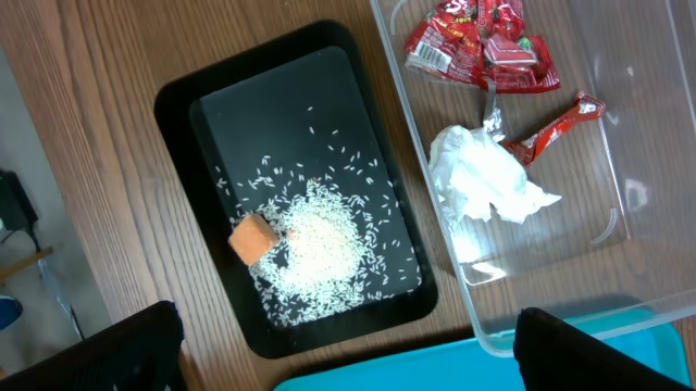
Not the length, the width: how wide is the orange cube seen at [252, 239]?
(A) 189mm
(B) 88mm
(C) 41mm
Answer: (C) 41mm
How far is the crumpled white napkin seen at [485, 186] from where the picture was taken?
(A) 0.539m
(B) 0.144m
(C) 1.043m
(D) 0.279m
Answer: (D) 0.279m
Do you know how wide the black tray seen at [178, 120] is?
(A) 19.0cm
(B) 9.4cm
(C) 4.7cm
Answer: (A) 19.0cm
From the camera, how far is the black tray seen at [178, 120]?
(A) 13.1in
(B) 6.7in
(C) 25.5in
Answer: (A) 13.1in
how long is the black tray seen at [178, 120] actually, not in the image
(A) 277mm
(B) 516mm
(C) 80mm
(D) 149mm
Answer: (A) 277mm
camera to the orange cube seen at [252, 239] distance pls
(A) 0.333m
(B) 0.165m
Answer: (A) 0.333m
